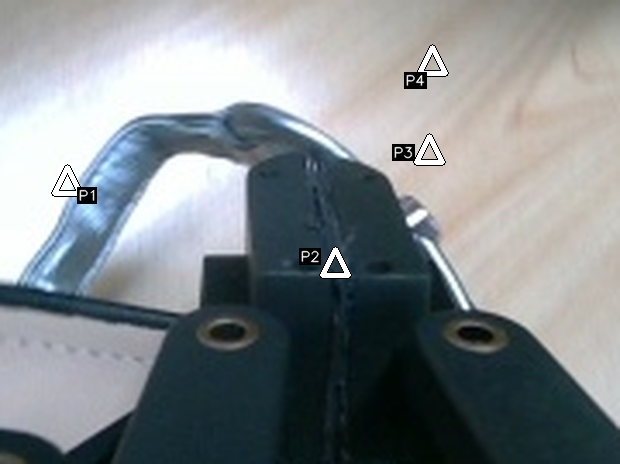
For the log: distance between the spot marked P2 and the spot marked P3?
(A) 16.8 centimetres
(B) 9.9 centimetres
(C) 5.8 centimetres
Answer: B
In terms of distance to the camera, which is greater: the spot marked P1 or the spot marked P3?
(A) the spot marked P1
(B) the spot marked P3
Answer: B
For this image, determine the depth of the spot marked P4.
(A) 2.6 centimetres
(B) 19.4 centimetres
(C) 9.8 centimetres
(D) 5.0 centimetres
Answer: B
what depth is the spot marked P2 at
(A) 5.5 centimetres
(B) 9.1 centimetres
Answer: B
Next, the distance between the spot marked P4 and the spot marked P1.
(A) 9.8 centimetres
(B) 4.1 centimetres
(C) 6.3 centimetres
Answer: A
